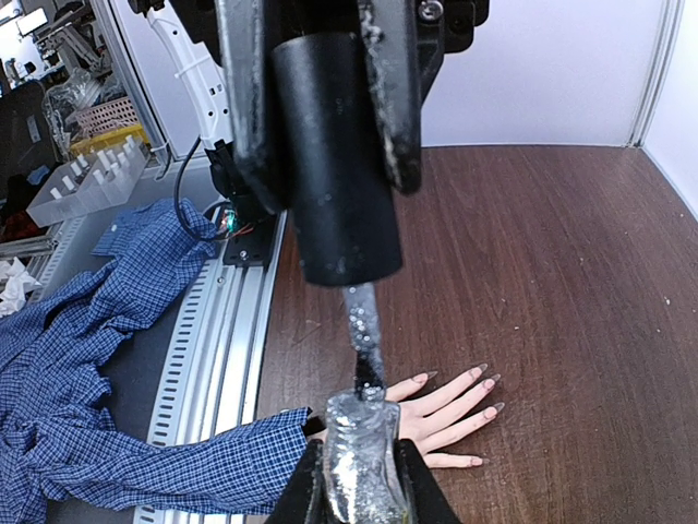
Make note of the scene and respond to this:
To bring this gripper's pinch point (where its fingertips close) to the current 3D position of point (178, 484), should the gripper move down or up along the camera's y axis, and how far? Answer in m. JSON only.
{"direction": "down", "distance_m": 0.155}

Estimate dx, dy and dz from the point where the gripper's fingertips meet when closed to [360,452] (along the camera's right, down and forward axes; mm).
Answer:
(0, -14, -22)

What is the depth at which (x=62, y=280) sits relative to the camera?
0.52m

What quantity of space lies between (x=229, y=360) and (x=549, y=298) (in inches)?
15.21

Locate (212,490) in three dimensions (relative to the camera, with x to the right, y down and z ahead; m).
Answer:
(-0.126, 0.204, 0.268)

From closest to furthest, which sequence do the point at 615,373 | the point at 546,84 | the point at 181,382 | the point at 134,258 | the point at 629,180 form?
the point at 615,373 < the point at 181,382 < the point at 134,258 < the point at 629,180 < the point at 546,84

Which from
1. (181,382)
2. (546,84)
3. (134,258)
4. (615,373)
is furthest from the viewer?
(546,84)

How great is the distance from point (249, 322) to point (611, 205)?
1.861 ft

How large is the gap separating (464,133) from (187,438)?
0.66 metres

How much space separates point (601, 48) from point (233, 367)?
79.0 cm

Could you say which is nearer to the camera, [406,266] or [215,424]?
[215,424]

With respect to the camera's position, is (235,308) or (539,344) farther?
(235,308)

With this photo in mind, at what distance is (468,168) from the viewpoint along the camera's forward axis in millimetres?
579

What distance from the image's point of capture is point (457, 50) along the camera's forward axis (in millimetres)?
106

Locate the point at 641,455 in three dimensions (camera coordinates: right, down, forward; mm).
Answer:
(298, 203, 265)

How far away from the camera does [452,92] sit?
59.4cm

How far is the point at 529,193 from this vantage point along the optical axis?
0.53 meters

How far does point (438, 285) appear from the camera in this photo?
44.0cm

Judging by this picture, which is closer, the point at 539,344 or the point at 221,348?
the point at 539,344

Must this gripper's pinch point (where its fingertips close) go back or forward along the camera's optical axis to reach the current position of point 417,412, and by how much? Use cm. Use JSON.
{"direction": "forward", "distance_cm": 22.8}

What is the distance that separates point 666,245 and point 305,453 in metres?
0.61

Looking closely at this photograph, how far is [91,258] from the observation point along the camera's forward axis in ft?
1.79

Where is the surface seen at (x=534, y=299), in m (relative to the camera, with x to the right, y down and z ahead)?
(0.217, 0.048, 0.408)

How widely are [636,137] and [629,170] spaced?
16.2cm

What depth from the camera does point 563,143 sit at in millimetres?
661

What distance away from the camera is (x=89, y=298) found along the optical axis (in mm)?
439

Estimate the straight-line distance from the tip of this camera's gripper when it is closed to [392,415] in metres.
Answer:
0.03
